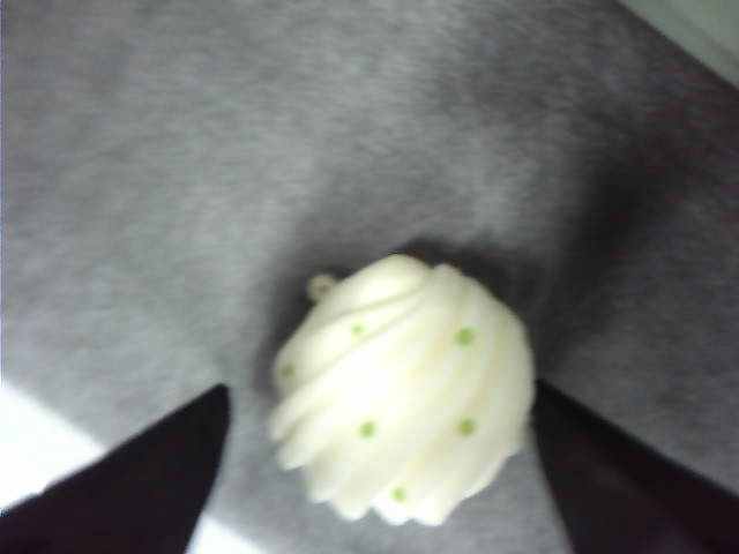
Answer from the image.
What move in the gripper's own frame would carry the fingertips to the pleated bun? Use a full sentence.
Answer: Your fingertips get to the pleated bun if you move the hand 0.004 m to the right, 0.017 m up and 0.020 m back.
